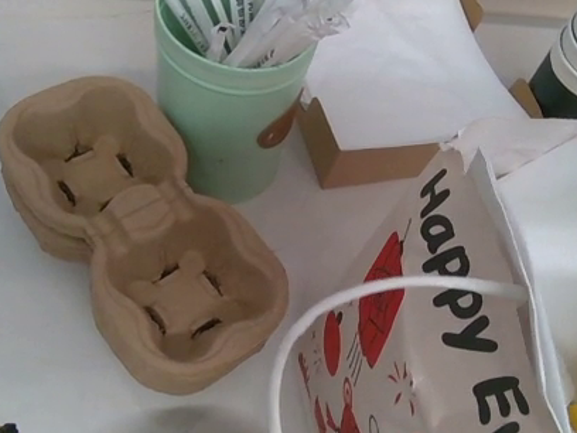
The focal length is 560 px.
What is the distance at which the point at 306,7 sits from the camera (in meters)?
0.290

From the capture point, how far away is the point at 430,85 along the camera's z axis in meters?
0.519

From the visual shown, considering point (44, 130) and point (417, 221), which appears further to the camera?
point (44, 130)

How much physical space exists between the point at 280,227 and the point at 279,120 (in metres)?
0.103

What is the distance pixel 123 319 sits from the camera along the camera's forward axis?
31.0 cm

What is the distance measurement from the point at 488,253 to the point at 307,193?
31.8 centimetres

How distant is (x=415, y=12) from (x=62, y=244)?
1.371 feet

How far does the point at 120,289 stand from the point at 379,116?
0.878ft

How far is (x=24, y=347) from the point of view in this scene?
37.9cm

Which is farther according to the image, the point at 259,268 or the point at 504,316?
the point at 259,268

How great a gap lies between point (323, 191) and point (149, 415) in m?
0.235

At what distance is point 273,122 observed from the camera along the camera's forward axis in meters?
0.394

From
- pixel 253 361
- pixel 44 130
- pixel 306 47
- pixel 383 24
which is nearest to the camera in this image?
pixel 306 47

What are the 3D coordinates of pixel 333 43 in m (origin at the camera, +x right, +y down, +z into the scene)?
(0.041, -0.159, 0.519)

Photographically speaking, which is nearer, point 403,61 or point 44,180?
point 44,180

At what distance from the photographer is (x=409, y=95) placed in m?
0.506

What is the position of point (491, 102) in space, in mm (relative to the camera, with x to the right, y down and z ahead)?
(190, -106, 524)

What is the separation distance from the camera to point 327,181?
1.594ft

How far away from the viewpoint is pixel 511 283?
16.6 cm

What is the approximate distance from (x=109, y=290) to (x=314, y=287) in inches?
7.07

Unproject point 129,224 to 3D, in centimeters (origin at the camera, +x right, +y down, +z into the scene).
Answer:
(-9.7, 0.5, 33.8)

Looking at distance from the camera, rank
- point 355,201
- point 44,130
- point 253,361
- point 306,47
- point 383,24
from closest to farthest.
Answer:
point 306,47 < point 44,130 < point 253,361 < point 355,201 < point 383,24

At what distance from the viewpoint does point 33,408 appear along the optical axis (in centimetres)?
36.0
